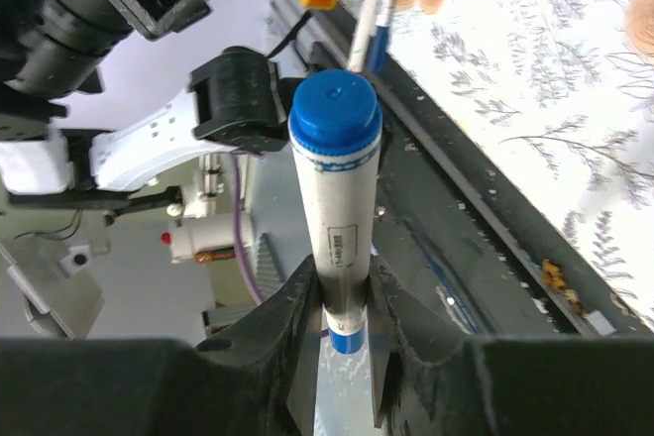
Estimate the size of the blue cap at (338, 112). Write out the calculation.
Physical size: about 1.5 cm
Endpoints: (290, 112), (381, 112)
Size in pixels = 381 - 290 = 91 px
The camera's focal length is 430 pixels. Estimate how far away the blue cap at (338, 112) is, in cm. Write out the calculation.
Depth = focal length * physical size / size in pixels = 430 * 1.5 / 91 = 7.1 cm
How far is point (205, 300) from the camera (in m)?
2.39
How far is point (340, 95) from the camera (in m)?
0.07
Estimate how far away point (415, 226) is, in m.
0.36
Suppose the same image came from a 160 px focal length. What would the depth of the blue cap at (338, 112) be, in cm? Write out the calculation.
Depth = focal length * physical size / size in pixels = 160 * 1.5 / 91 = 2.6 cm
